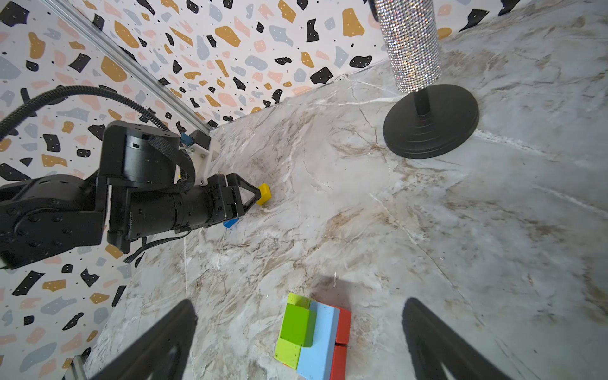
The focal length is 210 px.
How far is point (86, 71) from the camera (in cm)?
59.7
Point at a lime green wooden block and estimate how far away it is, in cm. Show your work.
Position in the image: (288, 350)
Opposite edges: (276, 348), (299, 358)
Apparent size = sqrt((299 - 276)**2 + (358 - 348)**2) = 25 px
Physical size ~ 2.7 cm
Depth = focal length * physical size / apparent size = 210 * 2.7 / 25 = 22.7 cm
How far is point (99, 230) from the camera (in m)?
0.220
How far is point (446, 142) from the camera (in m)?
0.260
